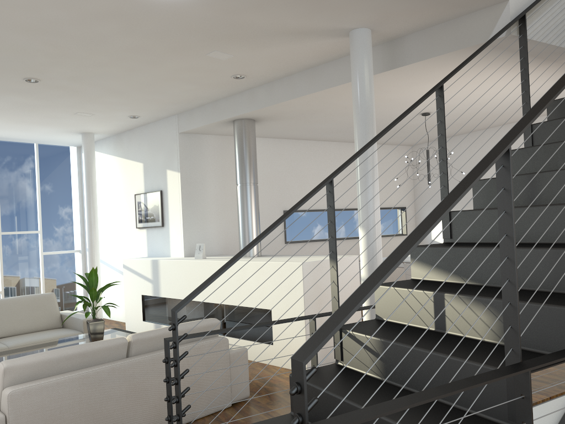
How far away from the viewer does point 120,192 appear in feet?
20.4

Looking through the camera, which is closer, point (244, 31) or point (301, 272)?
point (244, 31)

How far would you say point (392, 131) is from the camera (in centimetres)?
586

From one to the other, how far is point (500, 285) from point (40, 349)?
328 cm

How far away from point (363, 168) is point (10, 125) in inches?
168

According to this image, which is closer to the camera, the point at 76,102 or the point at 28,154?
the point at 76,102

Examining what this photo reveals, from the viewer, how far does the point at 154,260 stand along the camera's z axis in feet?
16.9

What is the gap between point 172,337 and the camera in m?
1.83

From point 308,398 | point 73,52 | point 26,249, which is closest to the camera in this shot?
point 308,398

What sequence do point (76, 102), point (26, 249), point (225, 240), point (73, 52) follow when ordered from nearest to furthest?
point (73, 52), point (76, 102), point (225, 240), point (26, 249)

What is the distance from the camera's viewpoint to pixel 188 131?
5.28m

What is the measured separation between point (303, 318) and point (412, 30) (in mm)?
2187

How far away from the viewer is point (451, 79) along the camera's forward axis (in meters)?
3.77

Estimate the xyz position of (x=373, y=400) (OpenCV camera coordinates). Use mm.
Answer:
(321, 618, 1721)

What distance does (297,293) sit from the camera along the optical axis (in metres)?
3.78

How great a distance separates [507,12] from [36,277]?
6212 millimetres

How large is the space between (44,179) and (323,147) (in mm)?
3803

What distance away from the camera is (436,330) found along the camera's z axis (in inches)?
78.9

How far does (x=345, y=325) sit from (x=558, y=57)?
2.55m

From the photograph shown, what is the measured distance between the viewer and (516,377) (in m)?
1.36

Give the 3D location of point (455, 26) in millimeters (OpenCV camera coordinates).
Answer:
(1110, -1273, 3138)

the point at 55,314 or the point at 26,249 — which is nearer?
the point at 55,314

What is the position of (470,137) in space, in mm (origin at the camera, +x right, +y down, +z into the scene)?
(2385, -1108, 6192)
